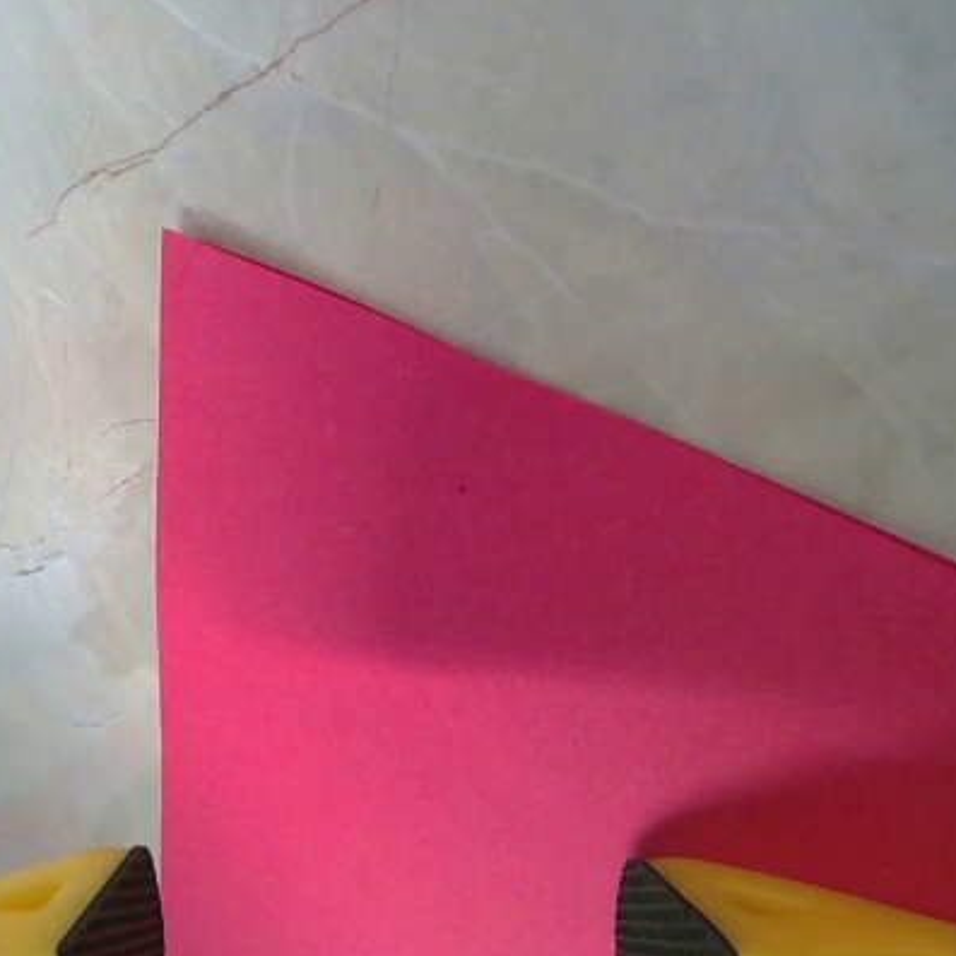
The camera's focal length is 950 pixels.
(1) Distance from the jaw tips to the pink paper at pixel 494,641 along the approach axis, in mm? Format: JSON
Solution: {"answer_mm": 10}
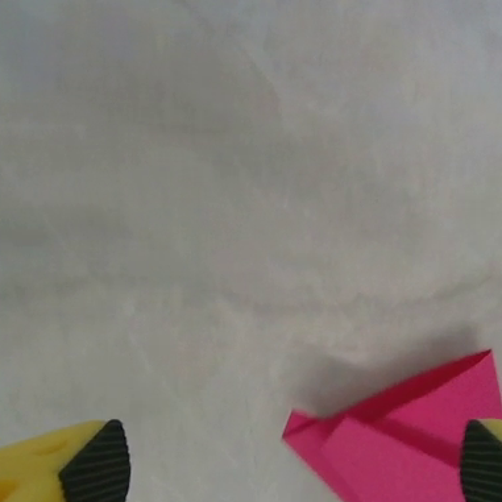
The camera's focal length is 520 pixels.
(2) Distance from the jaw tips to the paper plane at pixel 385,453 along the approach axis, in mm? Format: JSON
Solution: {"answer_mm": 55}
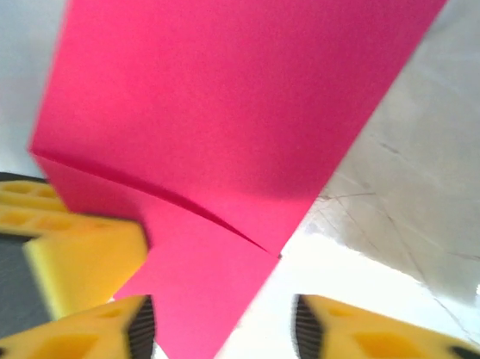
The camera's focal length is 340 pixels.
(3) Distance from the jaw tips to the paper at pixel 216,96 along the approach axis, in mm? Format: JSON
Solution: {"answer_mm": 44}
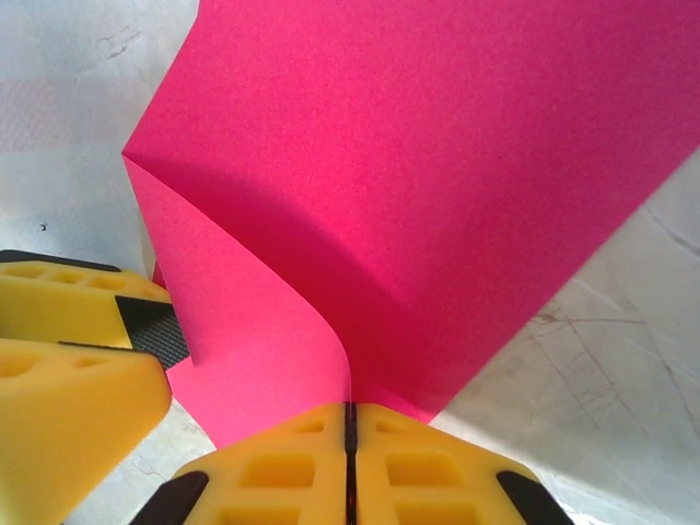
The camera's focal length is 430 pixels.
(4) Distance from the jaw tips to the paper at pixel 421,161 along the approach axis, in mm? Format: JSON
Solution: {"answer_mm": 11}
